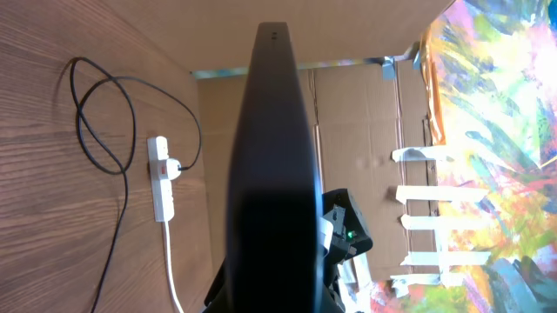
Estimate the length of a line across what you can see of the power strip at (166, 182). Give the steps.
True size ≈ 20.6 cm
Opposite edges: (162, 137), (170, 219)
Size in the image = sqrt((170 - 162)^2 + (219 - 137)^2) = 82 px
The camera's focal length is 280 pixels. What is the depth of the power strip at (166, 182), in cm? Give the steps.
Distance = focal length * true size / size in the image = 280 * 20.6 / 82 = 70.3 cm
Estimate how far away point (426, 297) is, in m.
1.067
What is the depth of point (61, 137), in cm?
42.1
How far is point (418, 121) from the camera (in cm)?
105.0
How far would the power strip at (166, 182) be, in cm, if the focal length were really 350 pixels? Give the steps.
Distance = focal length * true size / size in the image = 350 * 20.6 / 82 = 87.9 cm
